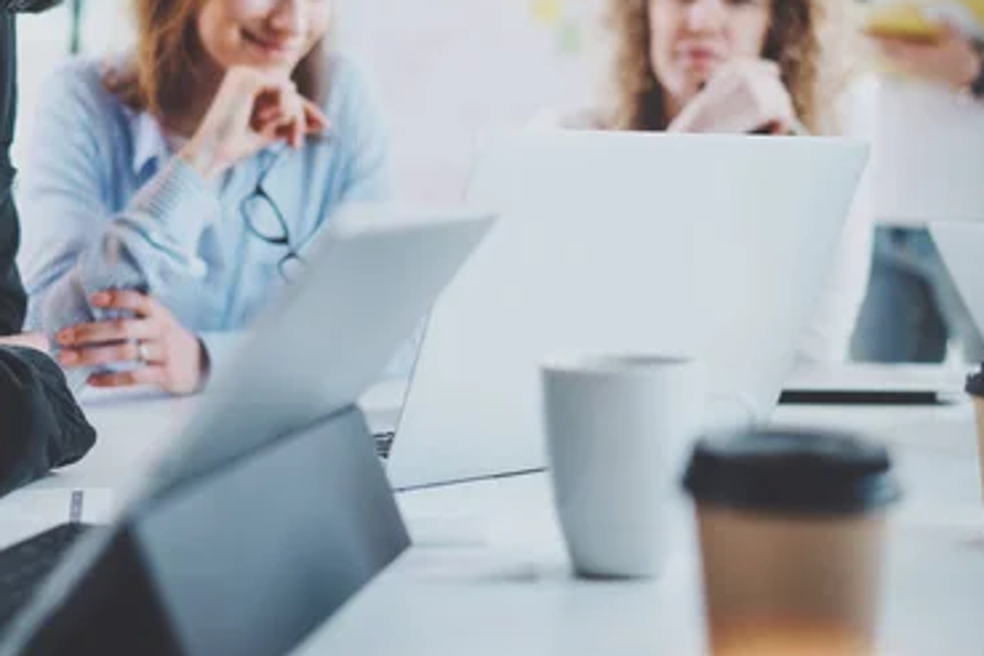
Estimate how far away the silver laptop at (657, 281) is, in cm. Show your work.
Edges: (390, 479), (864, 146)
Real span ~ 39.9 cm
Span in the image = sqrt((864 - 390)**2 + (479 - 146)**2) = 579 px
Focal length ~ 1520 px
Depth = focal length * real span / span in the image = 1520 * 39.9 / 579 = 104.7 cm
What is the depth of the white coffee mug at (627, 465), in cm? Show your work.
Edges: (617, 354), (617, 579)
Real span ~ 11.9 cm
Span in the image = 579 - 354 = 225 px
Depth = focal length * real span / span in the image = 1520 * 11.9 / 225 = 80.4 cm
